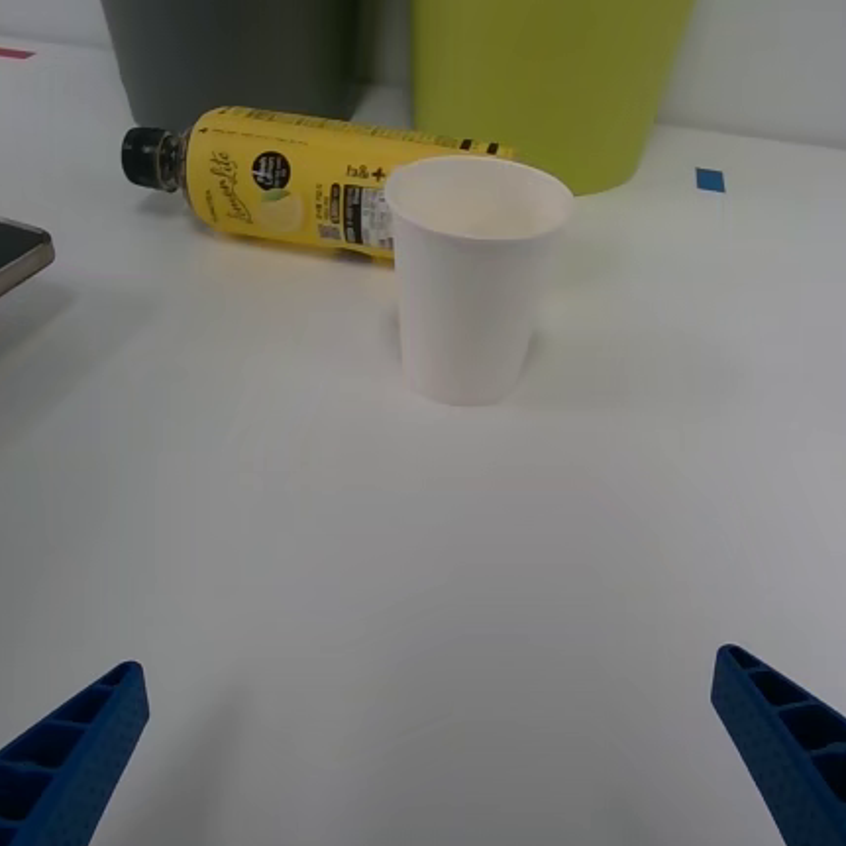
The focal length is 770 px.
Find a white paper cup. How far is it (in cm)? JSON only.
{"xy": [474, 277], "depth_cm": 27.6}
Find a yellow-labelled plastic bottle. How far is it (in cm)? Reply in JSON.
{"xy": [299, 183], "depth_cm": 37.4}
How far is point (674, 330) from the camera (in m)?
0.382
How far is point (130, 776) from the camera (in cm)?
20.0
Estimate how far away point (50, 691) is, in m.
0.216
